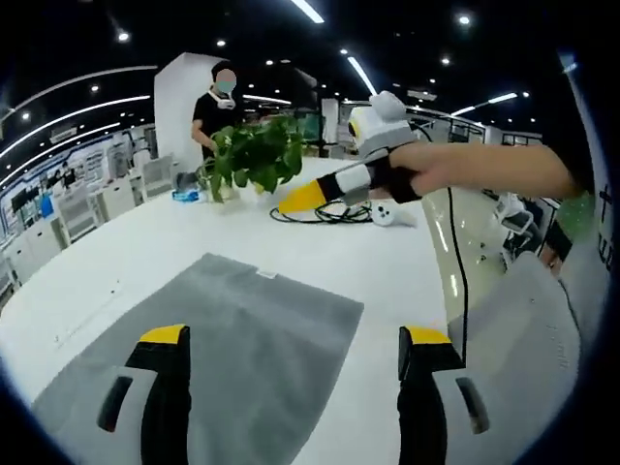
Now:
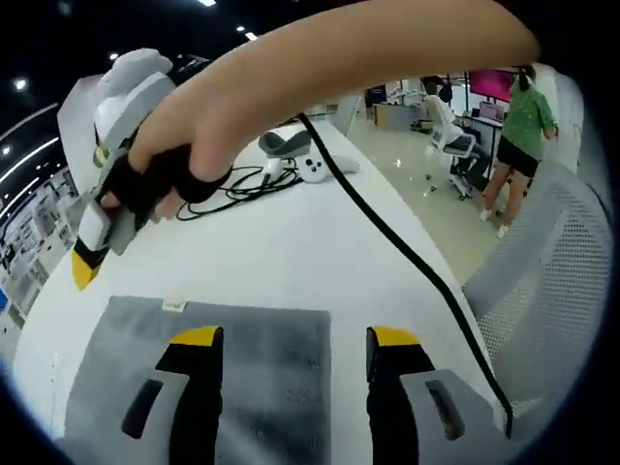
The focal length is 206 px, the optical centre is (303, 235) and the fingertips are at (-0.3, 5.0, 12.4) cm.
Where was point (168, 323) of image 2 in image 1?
[259, 283]
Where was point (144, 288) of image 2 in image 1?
[240, 256]
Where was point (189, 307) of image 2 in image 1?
[278, 277]
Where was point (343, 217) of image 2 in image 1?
[394, 256]
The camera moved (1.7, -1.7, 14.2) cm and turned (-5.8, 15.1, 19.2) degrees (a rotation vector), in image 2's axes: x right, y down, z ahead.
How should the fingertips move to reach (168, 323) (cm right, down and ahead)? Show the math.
Match in image 1: (259, 283)
Lens distortion: too large to triangulate
Estimated depth: about 18.2 cm
Right of the camera: about -15.4 cm
Down from the camera: about 9.9 cm
Offset = (right, down, depth) - fingertips = (-15.4, 9.9, 18.2) - (-0.3, 5.0, 12.4) = (-15.1, 4.9, 5.8) cm
Is that point where the fingertips would close? no
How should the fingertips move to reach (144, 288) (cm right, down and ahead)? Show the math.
Match in image 1: (240, 256)
Lens distortion: too large to triangulate
Estimated depth: about 23.2 cm
Right of the camera: about -23.6 cm
Down from the camera: about 7.8 cm
Offset = (right, down, depth) - fingertips = (-23.6, 7.8, 23.2) - (-0.3, 5.0, 12.4) = (-23.3, 2.8, 10.8) cm
Is that point where the fingertips would close? no
